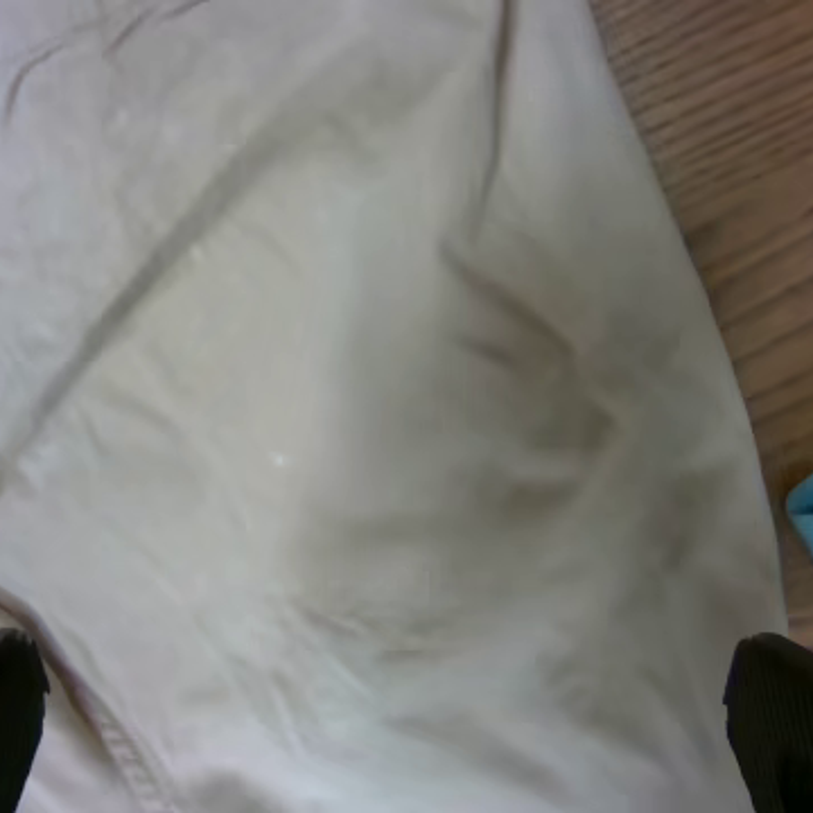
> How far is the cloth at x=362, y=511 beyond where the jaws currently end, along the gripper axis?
roughly 137 millimetres
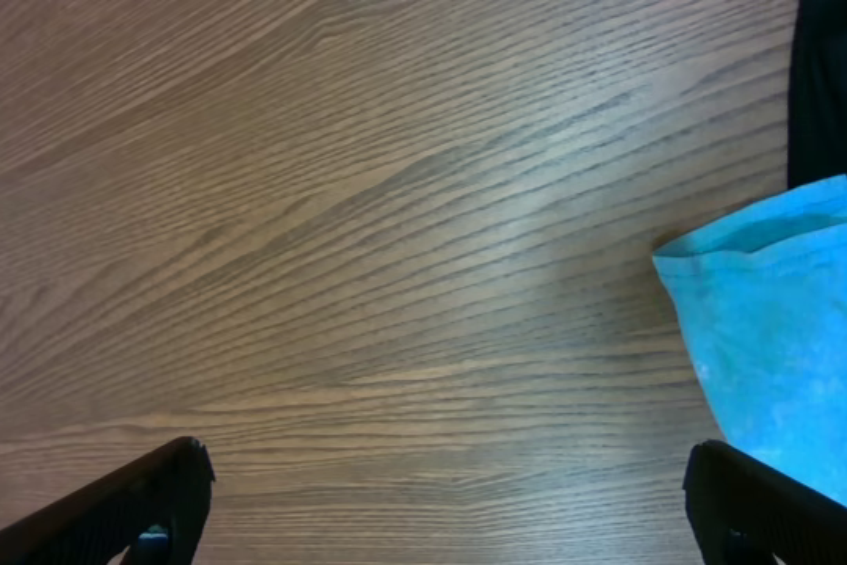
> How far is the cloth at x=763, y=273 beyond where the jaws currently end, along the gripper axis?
roughly 143 millimetres
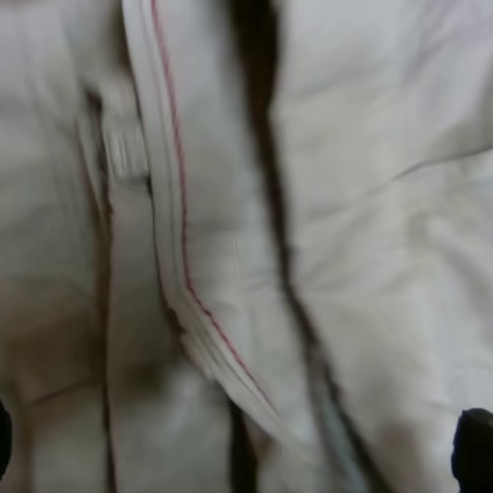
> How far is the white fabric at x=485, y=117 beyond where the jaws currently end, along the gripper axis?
roughly 126 millimetres
